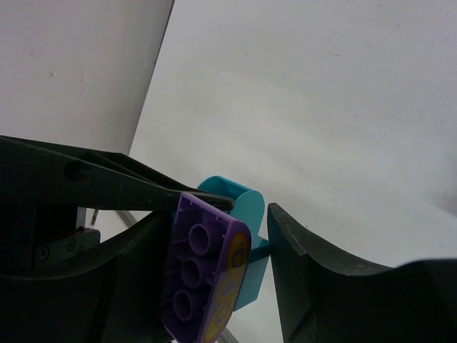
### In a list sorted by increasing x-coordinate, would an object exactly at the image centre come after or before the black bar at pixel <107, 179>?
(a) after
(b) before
a

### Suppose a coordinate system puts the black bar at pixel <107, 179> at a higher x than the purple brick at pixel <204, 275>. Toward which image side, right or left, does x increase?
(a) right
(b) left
b

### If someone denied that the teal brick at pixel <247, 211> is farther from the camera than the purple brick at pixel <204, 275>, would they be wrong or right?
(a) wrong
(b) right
a

